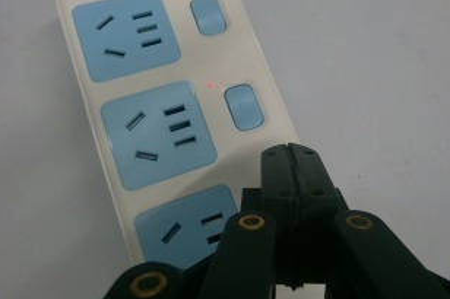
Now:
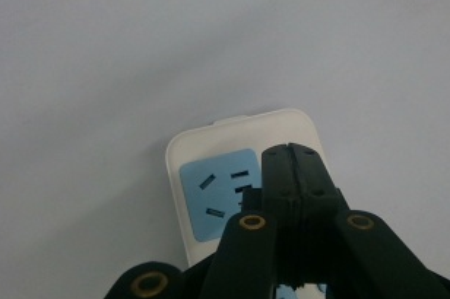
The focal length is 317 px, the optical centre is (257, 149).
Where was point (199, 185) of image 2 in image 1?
[96, 27]
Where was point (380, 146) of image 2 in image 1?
[315, 12]
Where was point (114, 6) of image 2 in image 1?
out of view
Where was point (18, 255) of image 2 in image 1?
out of view
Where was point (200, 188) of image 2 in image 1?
[98, 31]
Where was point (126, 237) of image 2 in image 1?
[32, 111]
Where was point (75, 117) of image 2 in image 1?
out of view
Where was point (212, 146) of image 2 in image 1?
out of view
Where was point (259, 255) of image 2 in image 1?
on the gripper
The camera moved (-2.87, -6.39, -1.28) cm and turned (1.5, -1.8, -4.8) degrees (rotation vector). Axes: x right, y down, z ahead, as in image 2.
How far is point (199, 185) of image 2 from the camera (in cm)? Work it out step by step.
Match in image 1: (96, 27)
Lens distortion: small
Without the rotation = (96, 27) rotated by (-1.5, 1.8, 4.8) degrees = (120, 26)
Disparity in y = 26 - 185 = -159 px
Pixels from centre = 26 - 149 = -123 px
Depth = (focal length * move down - pixels from centre * move ahead) / disparity = (317 * (-6.39) - (-123) * (-1.28)) / (-159) = (-2025.63 - 157.44) / (-159) = -2183.07 / (-159) = 13.7 cm
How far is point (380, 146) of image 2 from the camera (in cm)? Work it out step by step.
Match in image 1: (315, 12)
Lens distortion: small
Without the rotation = (315, 12) rotated by (-1.5, 1.8, 4.8) degrees = (336, 27)
Disparity in y = 27 - 146 = -119 px
Pixels from centre = 27 - 149 = -122 px
Depth = (focal length * move down - pixels from centre * move ahead) / disparity = (317 * (-6.39) - (-122) * (-1.28)) / (-119) = (-2025.63 - 156.16) / (-119) = -2181.79 / (-119) = 18.3 cm
